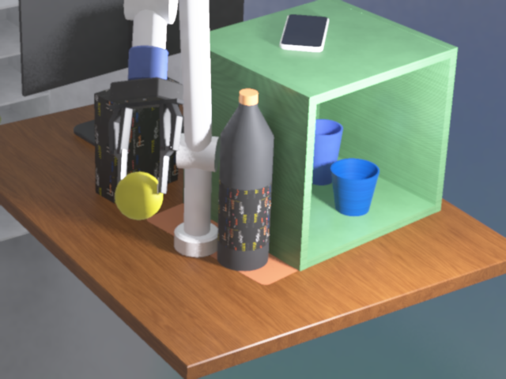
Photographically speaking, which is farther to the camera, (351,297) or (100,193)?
(100,193)

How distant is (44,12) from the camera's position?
2.774 meters

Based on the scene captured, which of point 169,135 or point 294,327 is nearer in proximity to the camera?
point 169,135

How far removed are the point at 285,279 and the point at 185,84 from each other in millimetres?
377

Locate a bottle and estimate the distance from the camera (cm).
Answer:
(245, 187), 249.4 cm

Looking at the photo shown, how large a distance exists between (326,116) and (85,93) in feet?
4.503

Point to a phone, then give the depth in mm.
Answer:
[304, 32], 2655 mm

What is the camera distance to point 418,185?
9.156 feet

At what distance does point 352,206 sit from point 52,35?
0.639 meters

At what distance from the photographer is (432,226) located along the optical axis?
8.972 feet

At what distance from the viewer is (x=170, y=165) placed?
283.1 cm

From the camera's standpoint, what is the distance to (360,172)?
275.5cm

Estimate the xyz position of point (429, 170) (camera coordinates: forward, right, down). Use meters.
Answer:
(2.758, 0.321, -0.034)

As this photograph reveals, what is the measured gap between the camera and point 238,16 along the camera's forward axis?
3099 millimetres

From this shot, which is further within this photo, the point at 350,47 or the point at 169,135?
the point at 350,47

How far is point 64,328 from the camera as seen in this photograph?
12.926 feet

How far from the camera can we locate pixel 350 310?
8.100 ft

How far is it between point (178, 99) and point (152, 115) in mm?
678

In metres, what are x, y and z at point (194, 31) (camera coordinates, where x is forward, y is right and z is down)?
(2.363, -0.090, -0.245)
